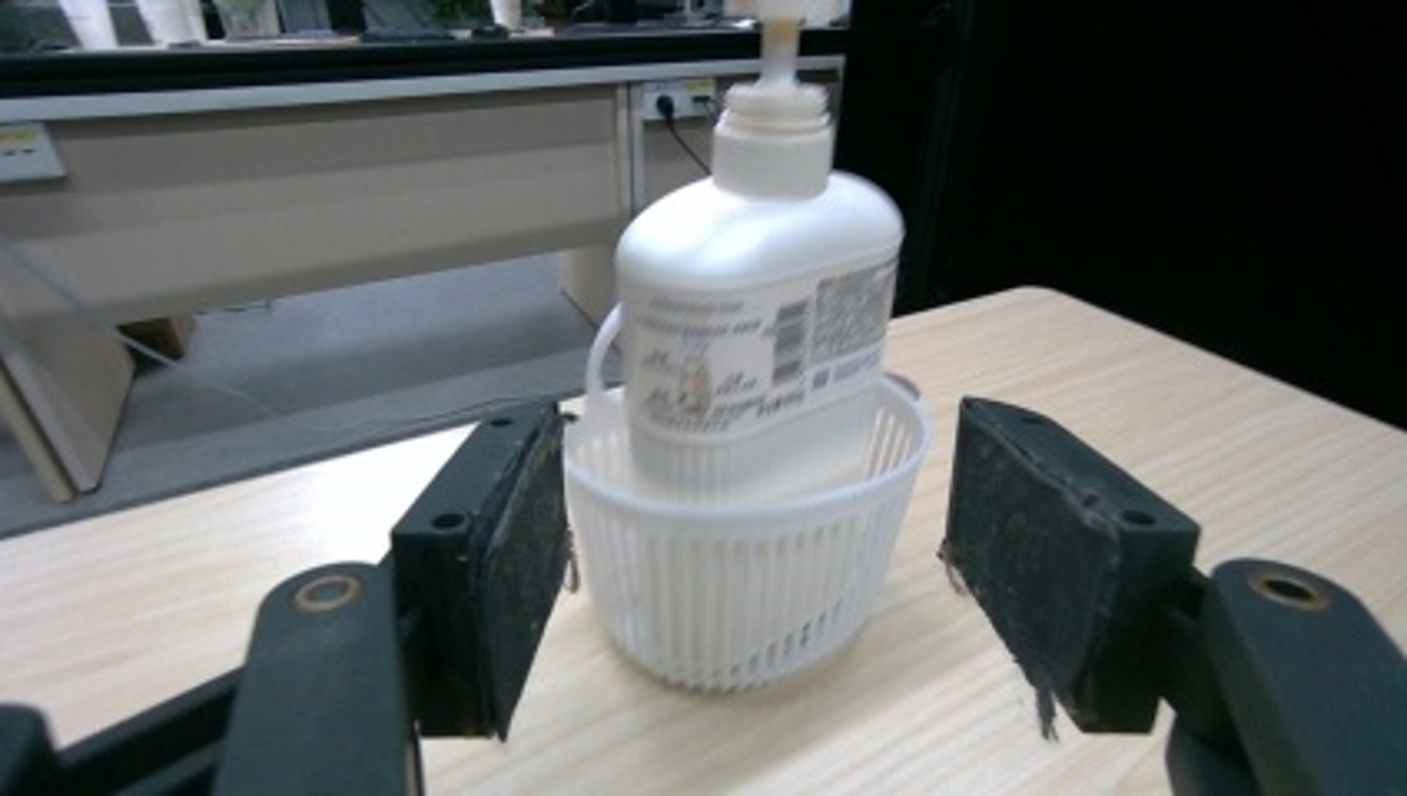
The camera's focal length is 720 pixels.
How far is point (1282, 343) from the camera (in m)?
1.07
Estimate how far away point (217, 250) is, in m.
1.34
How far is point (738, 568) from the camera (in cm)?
24.6
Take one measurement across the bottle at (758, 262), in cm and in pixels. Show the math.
Physical span ≈ 13.1 cm
Endpoints: (749, 83), (772, 497)
Apparent span = sqrt((772 - 749)^2 + (497 - 83)^2) = 415 px
